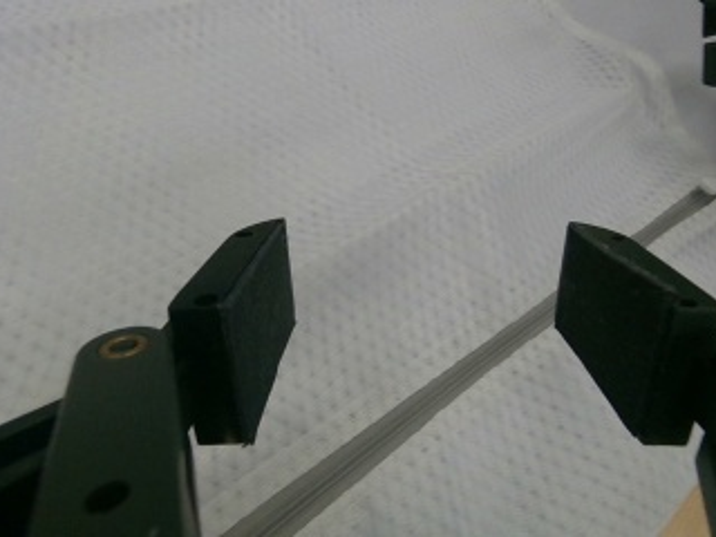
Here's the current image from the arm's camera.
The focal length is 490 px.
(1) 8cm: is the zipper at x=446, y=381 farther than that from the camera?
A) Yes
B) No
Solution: A
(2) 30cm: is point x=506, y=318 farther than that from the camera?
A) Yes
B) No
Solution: B
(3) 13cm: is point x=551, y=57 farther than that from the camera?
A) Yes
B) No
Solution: A
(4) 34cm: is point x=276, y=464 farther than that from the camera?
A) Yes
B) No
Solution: B
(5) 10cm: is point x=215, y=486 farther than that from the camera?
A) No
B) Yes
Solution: B
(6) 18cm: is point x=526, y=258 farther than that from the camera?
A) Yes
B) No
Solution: A
